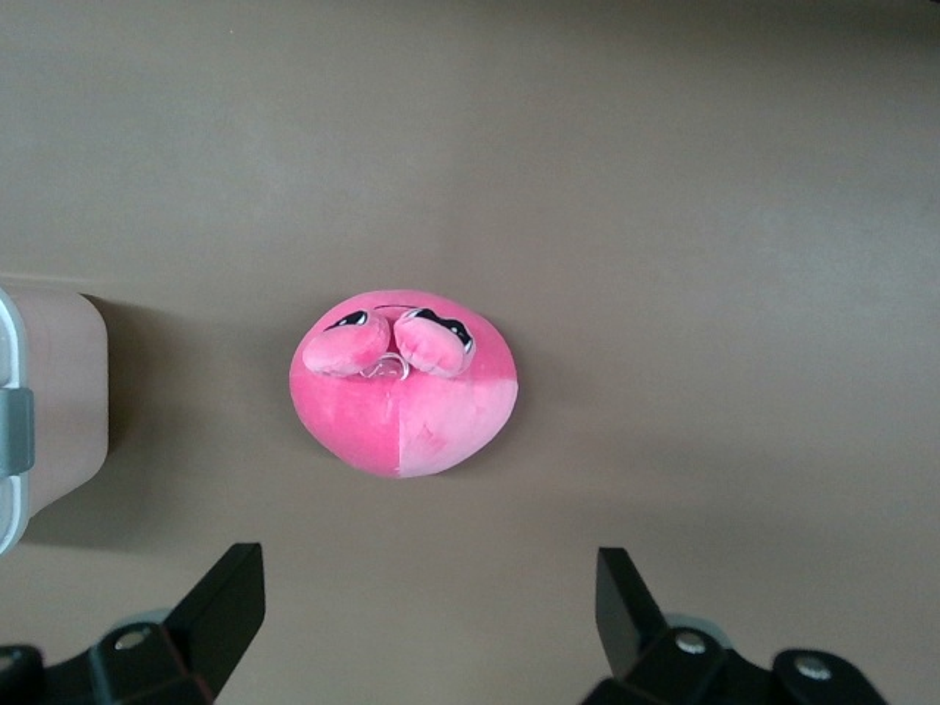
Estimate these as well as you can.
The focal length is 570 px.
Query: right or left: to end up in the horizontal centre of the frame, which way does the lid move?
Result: right
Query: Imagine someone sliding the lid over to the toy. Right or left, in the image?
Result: right
